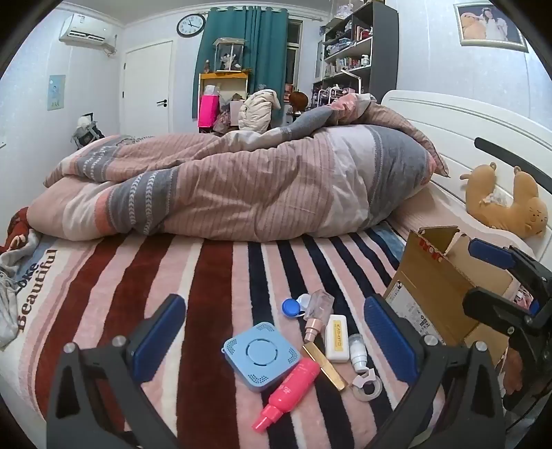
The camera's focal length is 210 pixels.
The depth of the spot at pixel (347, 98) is 56.7 centimeters.
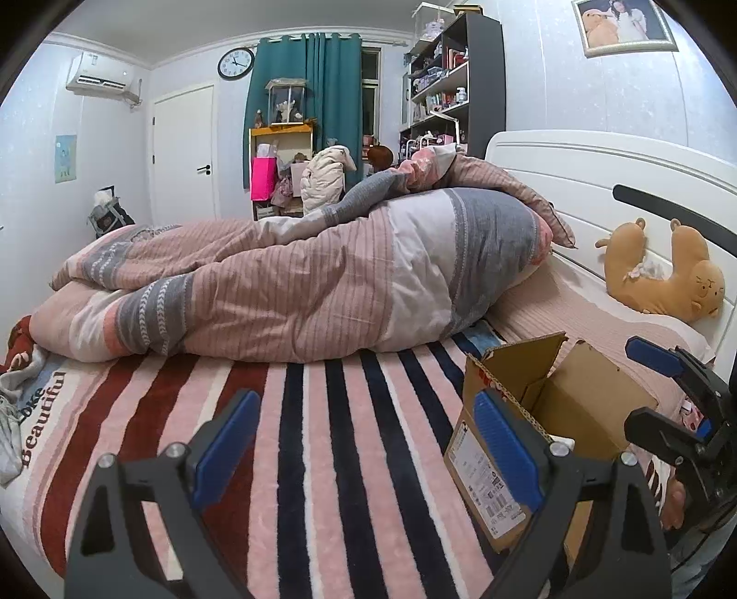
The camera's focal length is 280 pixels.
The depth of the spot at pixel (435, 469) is 30.9 centimeters.
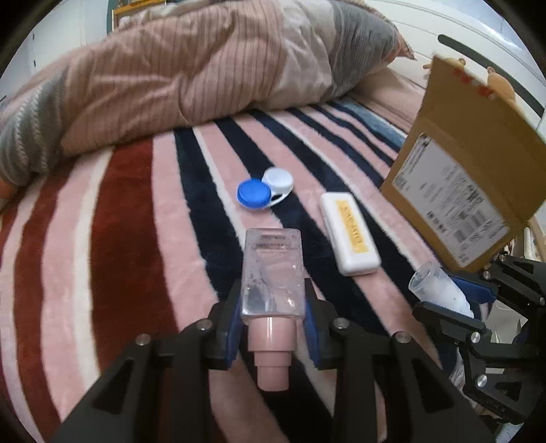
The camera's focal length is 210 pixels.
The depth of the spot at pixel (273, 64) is 25.4 centimeters.
